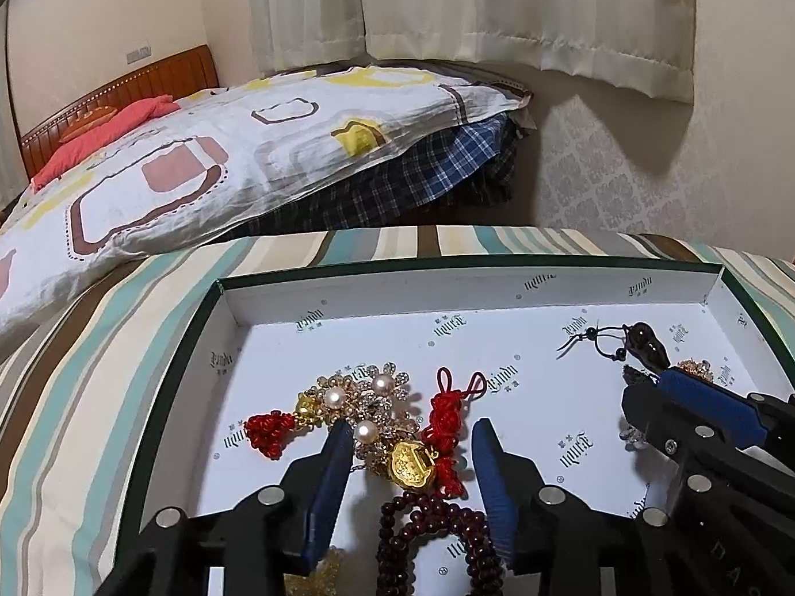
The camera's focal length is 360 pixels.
Please check if the gold pendant's width goes beyond 4 cm. Return a boolean. False
Find the distance between the gold pendant and the camera. About 12.9 cm
Looking at this photo, what's the depth of the pearl brooch? About 14.3 cm
